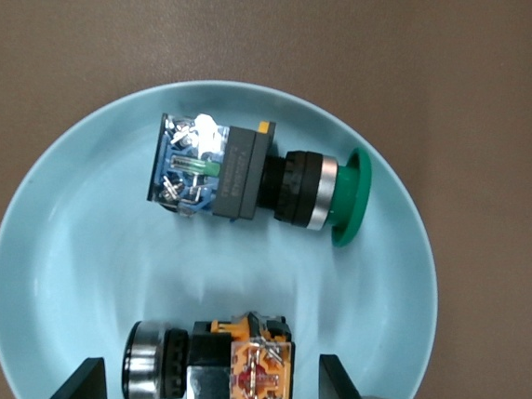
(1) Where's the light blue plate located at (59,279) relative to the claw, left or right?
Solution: left
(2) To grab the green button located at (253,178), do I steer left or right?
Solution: right
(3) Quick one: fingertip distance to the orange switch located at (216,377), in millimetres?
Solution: approximately 25 mm
